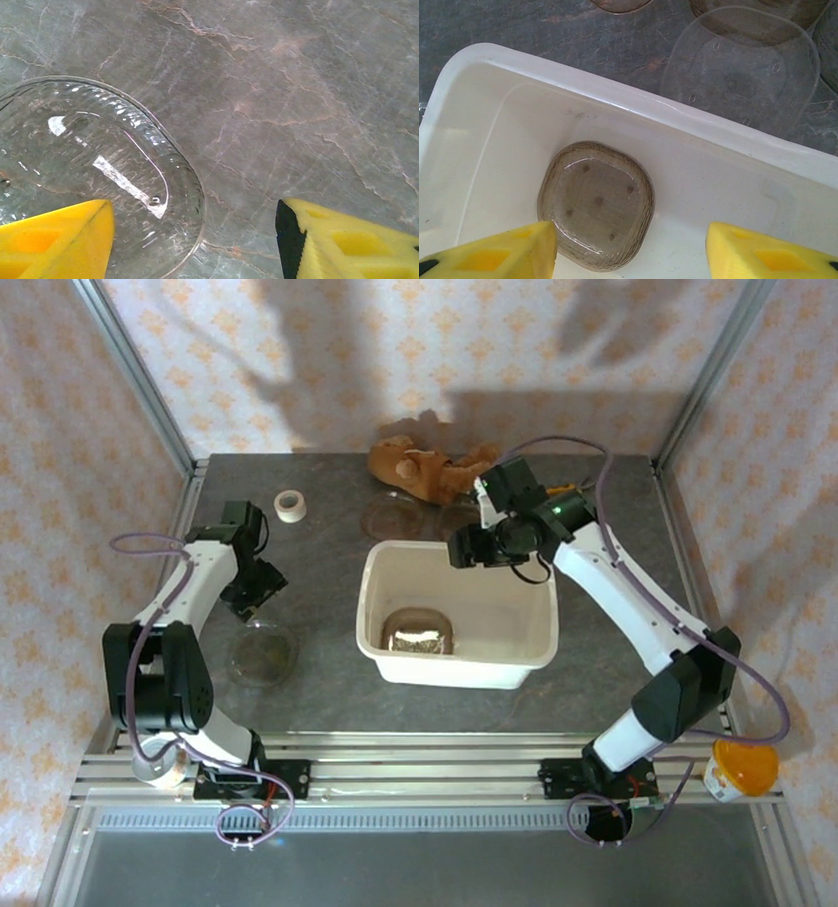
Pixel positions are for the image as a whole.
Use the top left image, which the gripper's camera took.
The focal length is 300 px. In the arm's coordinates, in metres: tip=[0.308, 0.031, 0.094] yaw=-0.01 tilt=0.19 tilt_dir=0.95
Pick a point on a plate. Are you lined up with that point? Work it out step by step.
Plate: at (79, 150)
Going straight down, the gripper lands at: (176, 124)
Gap right in the picture ≈ -0.058 m
Gap up in the picture ≈ -0.014 m
Picture right, in the arm's axes = (cos(yaw), sin(yaw)) = (cos(-0.01), sin(-0.01)) = (1.000, -0.010)
Picture up, in the arm's axes = (-sin(yaw), cos(yaw)) = (0.010, 1.000)
Move = gap right × picture right + gap up × picture up = -0.058 × (1.000, -0.010) + (-0.014) × (0.010, 1.000) = (-0.058, -0.013) m
Target = tip + move = (0.308, 0.031) + (-0.058, -0.013) = (0.250, 0.018) m
Length of the move = √((-0.058)² + (-0.013)²) = 0.059 m
Lined up (within 0.02 m)? 0.059 ≥ 0.02, so no
